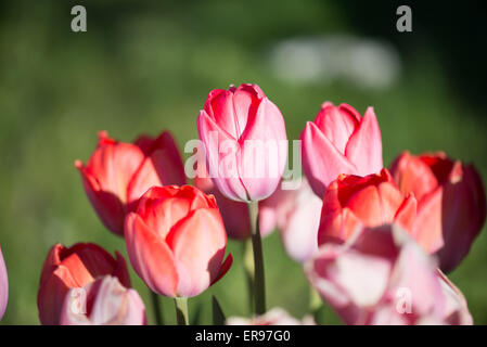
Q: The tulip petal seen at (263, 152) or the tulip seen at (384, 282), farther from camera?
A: tulip petal
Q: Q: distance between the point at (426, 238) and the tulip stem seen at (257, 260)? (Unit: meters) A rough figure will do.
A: 0.10
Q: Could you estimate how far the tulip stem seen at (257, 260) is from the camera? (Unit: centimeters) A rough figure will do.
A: 55
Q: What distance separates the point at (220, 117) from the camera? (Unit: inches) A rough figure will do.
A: 21
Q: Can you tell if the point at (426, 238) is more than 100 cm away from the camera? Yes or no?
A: No.
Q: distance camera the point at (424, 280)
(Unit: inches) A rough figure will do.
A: 18
